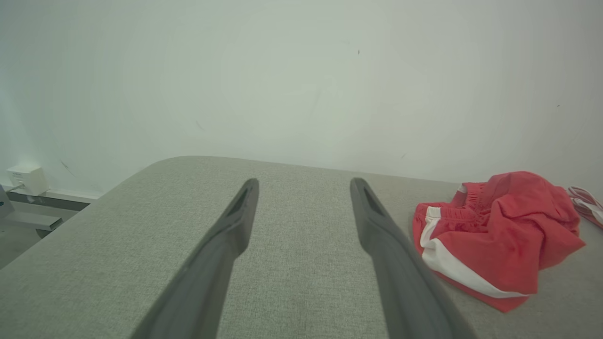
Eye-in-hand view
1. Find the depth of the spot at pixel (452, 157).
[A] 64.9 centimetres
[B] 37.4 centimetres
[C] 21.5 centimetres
A
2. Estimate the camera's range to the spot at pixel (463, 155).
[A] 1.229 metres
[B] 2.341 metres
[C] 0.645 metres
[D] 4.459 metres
C
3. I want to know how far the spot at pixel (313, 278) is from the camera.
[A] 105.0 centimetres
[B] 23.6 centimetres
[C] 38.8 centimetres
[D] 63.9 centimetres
B
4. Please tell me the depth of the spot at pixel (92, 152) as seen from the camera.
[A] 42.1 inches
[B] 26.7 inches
B
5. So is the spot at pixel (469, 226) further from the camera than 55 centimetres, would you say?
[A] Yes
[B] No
B
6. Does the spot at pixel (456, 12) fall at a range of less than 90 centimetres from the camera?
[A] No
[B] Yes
B
